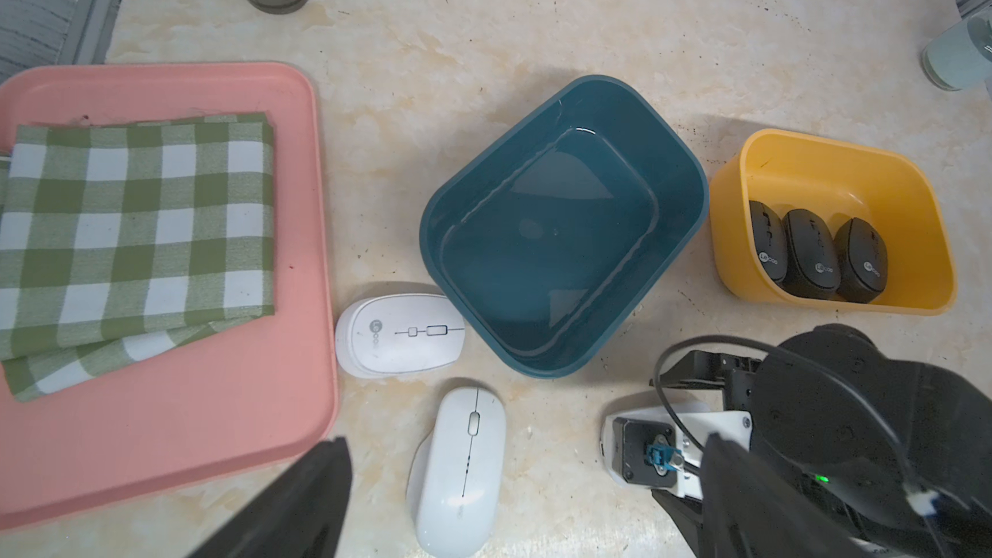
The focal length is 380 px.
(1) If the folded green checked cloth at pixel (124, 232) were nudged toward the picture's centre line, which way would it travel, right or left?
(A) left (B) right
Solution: B
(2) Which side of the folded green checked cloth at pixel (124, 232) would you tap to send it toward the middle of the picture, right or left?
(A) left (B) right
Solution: A
